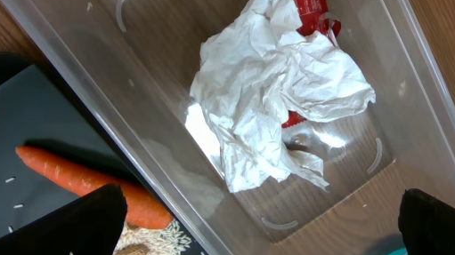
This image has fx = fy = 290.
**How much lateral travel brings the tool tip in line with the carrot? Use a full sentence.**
Laterally, the carrot lies away from the gripper tips by 14.7 cm to the left.

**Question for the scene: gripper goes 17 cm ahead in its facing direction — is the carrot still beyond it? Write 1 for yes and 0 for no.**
0

